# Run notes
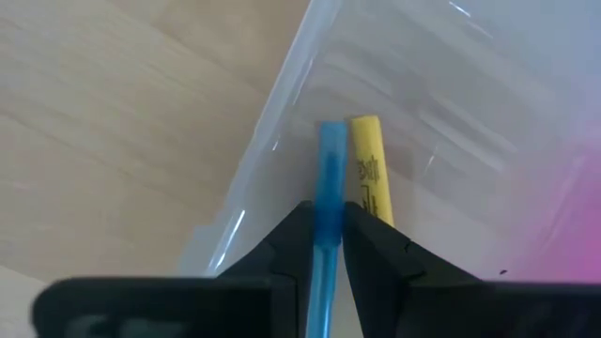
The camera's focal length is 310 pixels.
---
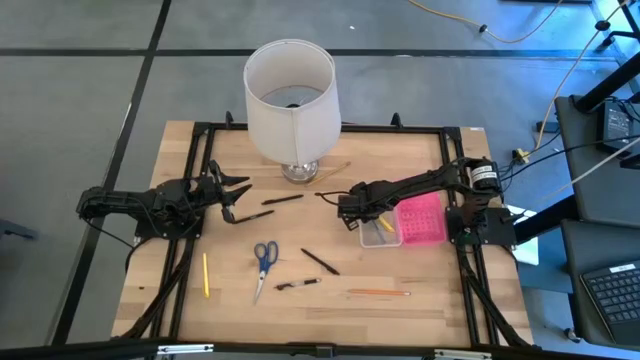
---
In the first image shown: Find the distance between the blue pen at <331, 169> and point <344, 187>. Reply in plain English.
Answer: Roughly 0.3 inches.
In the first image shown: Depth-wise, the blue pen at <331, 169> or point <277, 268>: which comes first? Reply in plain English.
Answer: Point <277, 268> is nearer.
